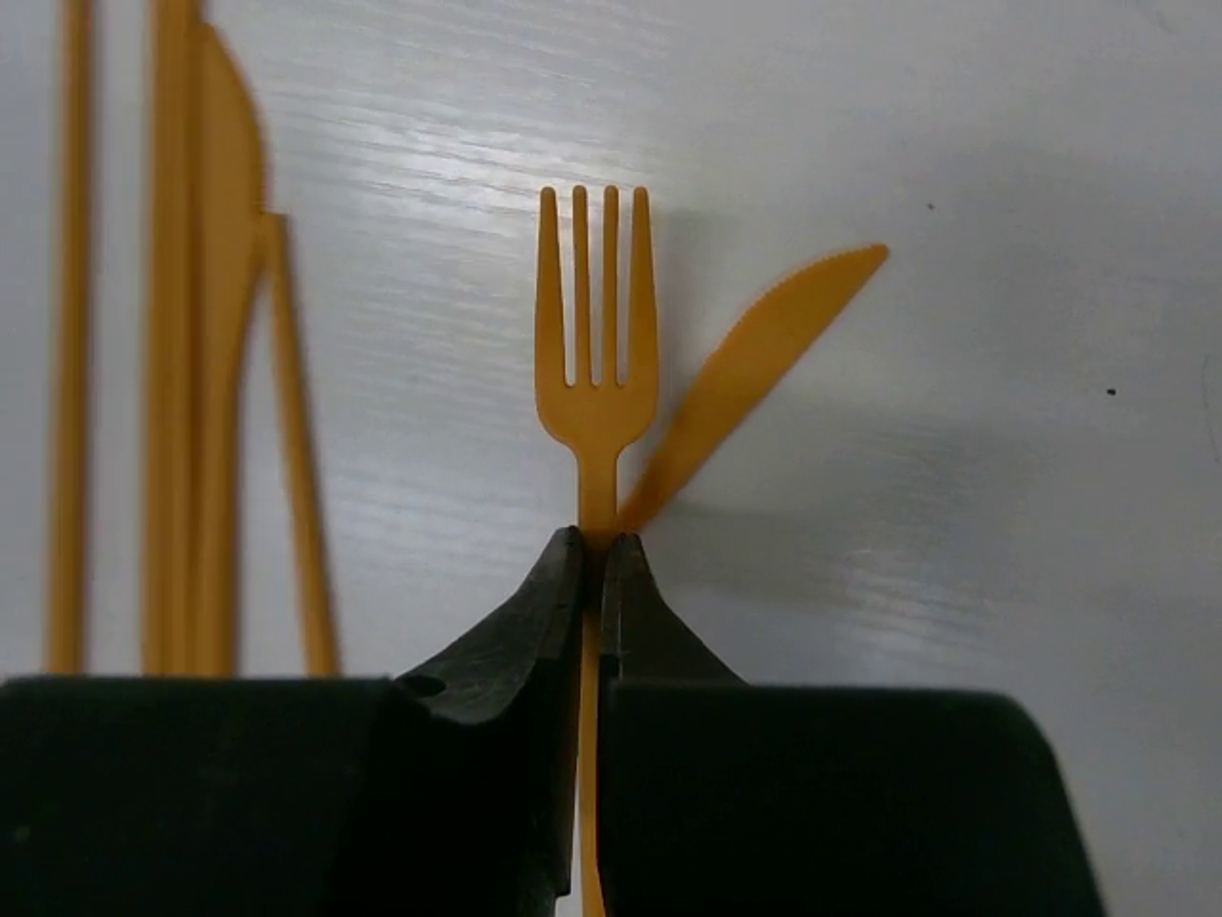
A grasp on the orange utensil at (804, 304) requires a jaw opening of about 1.3 cm.
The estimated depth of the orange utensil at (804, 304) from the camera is 14.9 cm.
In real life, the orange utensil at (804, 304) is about 6.7 cm long.
